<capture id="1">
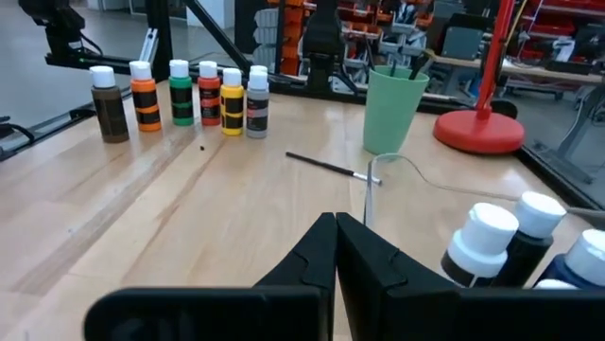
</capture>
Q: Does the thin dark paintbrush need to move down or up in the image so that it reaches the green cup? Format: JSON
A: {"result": "up"}
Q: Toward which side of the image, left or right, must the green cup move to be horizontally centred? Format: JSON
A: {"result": "left"}
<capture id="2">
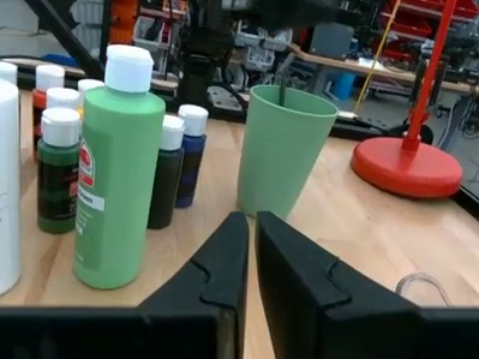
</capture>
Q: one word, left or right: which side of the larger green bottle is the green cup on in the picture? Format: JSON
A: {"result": "right"}
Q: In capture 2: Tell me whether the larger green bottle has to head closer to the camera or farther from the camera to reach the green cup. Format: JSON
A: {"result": "farther"}
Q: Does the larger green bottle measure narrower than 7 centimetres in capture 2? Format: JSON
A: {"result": true}
